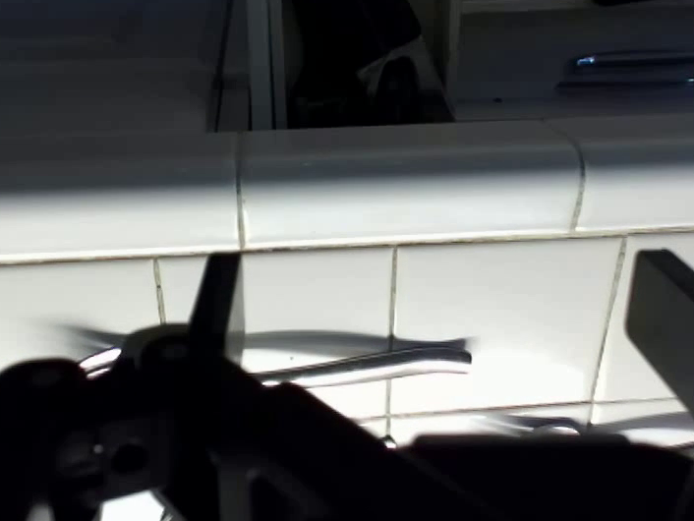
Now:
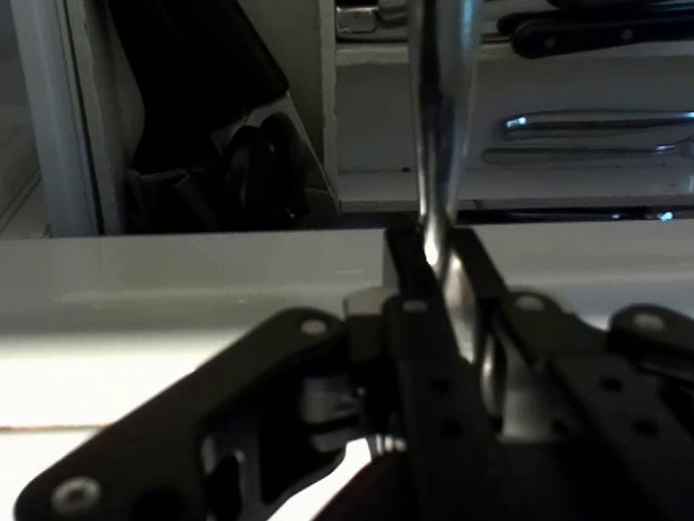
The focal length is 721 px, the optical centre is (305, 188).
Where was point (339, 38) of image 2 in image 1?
out of view
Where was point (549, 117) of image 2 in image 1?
[610, 57]
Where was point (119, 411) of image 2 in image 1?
[365, 233]
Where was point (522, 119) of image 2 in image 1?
[590, 58]
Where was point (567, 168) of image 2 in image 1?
[621, 97]
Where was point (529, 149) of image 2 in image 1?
[591, 83]
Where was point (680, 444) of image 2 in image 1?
on the gripper
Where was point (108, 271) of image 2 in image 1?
[350, 142]
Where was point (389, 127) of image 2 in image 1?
[489, 64]
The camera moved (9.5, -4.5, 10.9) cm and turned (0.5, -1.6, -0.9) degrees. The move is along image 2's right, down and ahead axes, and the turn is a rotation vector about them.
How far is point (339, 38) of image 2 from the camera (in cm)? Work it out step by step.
Same point in image 1: out of view, so can't triangulate
Depth ≈ 33.4 cm
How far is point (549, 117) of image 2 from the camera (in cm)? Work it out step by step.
Same point in image 1: (610, 57)
Lens distortion: small
With the camera's turn undone = (610, 57) rotated by (-0.5, 1.6, 0.9) degrees = (636, 67)
Disparity in x = 636 − 549 = 87 px
Pixels from centre = 636 − 305 = 331 px
Depth = (focal length × move right − pixels from centre × move ahead) / disparity = (721 × 9.5 − 331 × 10.9) / 87 = (6849.5 − 3607.9) / 87 = 3241.6 / 87 = 37.3 cm
